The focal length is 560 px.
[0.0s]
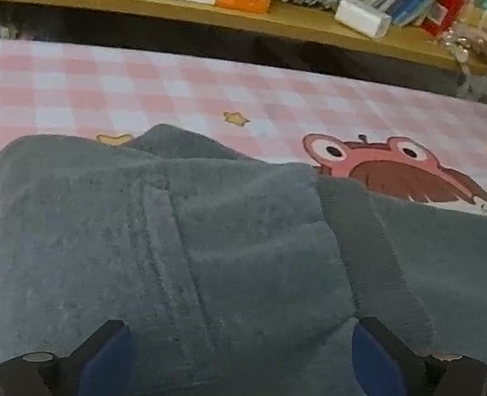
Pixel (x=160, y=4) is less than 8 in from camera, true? no
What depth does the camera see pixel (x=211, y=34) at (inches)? 21.9 in
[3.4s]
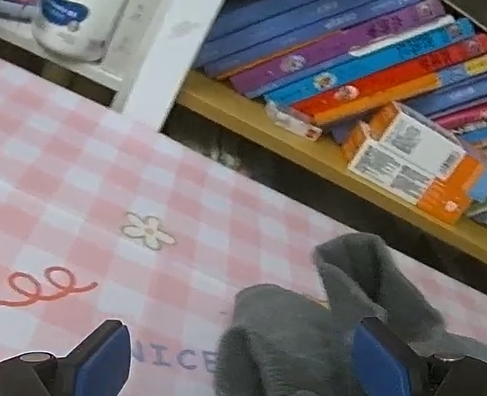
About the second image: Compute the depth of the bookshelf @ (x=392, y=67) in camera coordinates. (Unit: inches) 22.2 in
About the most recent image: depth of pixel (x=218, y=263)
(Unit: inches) 15.4 in
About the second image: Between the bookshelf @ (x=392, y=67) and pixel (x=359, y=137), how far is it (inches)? 3.3 in
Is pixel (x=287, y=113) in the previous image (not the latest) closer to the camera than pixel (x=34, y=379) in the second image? no
